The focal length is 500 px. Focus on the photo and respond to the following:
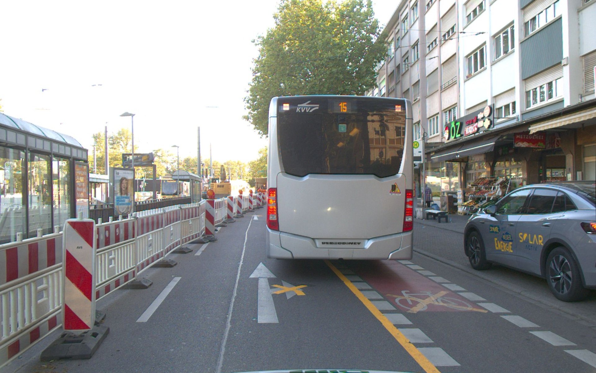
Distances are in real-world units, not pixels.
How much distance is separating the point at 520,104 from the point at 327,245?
15.8 metres

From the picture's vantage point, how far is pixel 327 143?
8.22 metres

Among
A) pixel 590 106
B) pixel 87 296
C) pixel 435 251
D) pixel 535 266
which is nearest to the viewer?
pixel 87 296

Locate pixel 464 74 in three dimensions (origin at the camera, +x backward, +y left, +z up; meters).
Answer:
(-28.08, -9.03, 5.81)

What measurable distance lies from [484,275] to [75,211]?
33.6 feet

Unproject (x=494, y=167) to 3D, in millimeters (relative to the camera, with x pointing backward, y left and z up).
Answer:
(-24352, -9314, 735)

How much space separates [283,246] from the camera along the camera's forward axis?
8186 mm

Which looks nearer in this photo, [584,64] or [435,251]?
[435,251]

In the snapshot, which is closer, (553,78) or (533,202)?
(533,202)

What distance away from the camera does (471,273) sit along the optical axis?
30.8 ft

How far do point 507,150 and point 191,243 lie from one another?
604 inches

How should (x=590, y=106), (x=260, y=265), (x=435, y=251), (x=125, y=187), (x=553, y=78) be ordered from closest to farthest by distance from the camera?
(x=260, y=265)
(x=435, y=251)
(x=590, y=106)
(x=553, y=78)
(x=125, y=187)

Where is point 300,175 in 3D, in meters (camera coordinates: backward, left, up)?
(-8.51, 0.04, 0.13)

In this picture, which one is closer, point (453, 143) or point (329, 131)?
point (329, 131)

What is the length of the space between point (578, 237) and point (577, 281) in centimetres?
57

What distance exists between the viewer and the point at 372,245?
323 inches

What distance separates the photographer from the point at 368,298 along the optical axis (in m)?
7.11

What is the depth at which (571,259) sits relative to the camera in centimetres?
692

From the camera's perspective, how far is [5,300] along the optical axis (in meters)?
3.92

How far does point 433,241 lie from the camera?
1456 centimetres

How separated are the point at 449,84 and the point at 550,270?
986 inches

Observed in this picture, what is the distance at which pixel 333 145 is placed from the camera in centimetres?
822

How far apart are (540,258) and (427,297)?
72.6 inches
